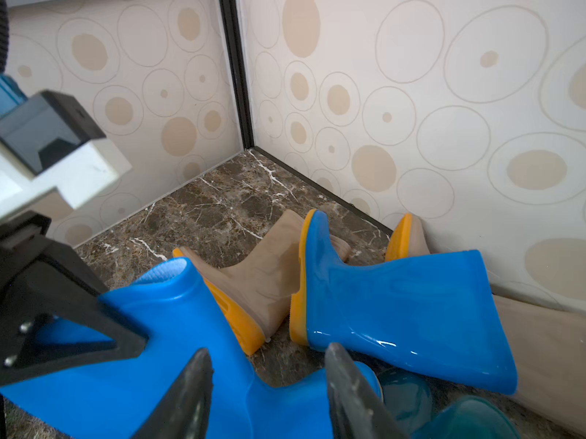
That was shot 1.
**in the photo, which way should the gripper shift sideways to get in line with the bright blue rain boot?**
Right.

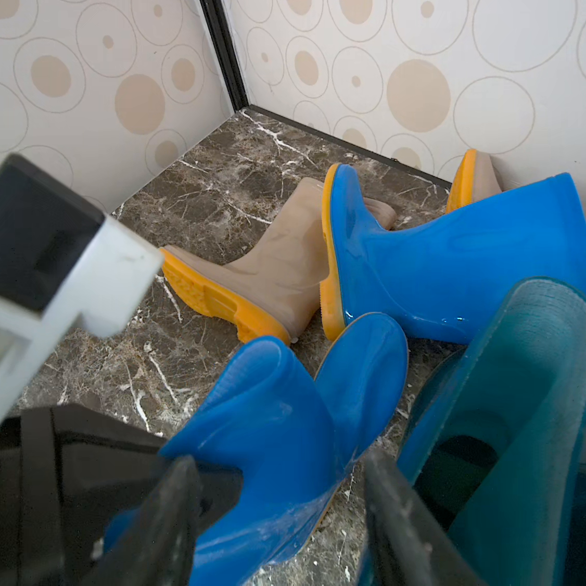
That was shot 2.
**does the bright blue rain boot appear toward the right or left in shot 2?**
Right.

